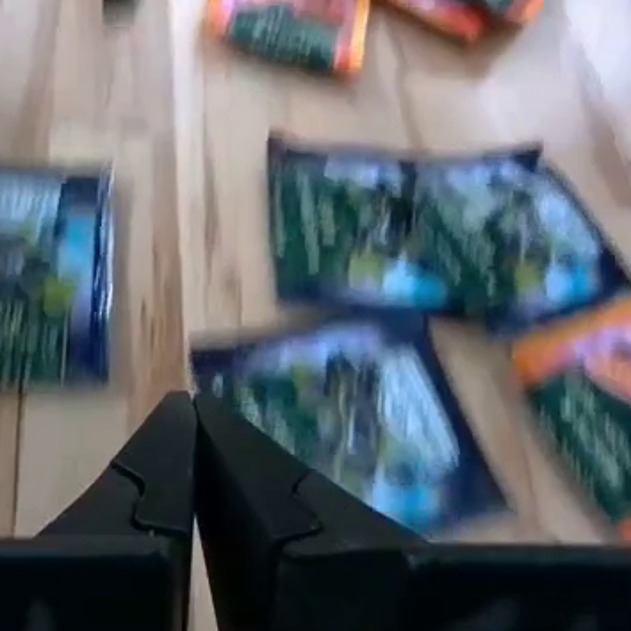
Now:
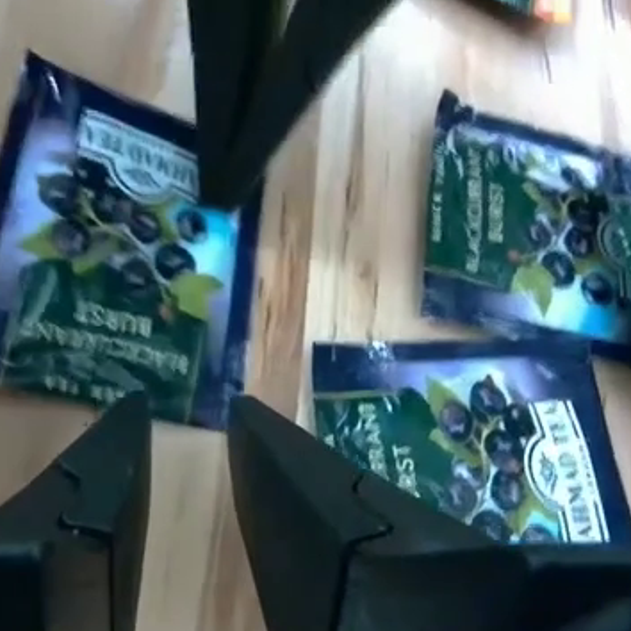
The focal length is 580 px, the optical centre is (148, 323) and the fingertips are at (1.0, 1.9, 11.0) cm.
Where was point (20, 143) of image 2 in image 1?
out of view
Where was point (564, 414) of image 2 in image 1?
[408, 365]
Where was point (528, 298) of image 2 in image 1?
[365, 279]
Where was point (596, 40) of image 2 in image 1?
[393, 75]
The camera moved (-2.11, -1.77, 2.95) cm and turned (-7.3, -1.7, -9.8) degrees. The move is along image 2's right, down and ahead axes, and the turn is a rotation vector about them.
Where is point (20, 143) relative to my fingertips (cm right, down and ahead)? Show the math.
Match in image 1: out of view, so can't triangulate
Depth by eye ≈ 14.0 cm
Right of the camera = (x - centre x) × depth / focal length = (20 - 148) × 14.0 / 580 = -3.1 cm
Down from the camera = (y - centre y) × depth / focal length = (143 - 323) × 14.0 / 580 = -4.3 cm
From the fingertips = (right, down, depth) - fingertips = (-3.1, -4.3, 14.0) - (1.0, 1.9, 11.0) = (-4.1, -6.2, 3.0) cm
Is that point where the fingertips would close? no
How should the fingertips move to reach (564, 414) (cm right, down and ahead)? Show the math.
Match in image 1: (408, 365)
Lens distortion: small
With the camera's turn undone = (408, 365) rotated by (7.3, 1.7, 9.8) degrees = (422, 337)
Shift in x = 422 - 564 = -142 px
Pixels from centre = 422 - 148 = 274 px
Depth = (focal length × move right - pixels from centre × move ahead) / shift = (580 × (-2.11) - 274 × 2.95) / (-142) = (-1223.8 - 808.3) / (-142) = -2032.1 / (-142) = 14.3 cm
Right of the camera ≈ 10.4 cm
Down from the camera ≈ 2.3 cm
From the fingertips = (right, down, depth) - fingertips = (10.4, 2.3, 14.3) - (1.0, 1.9, 11.0) = (9.4, 0.4, 3.3) cm
Is that point where the fingertips would close? no
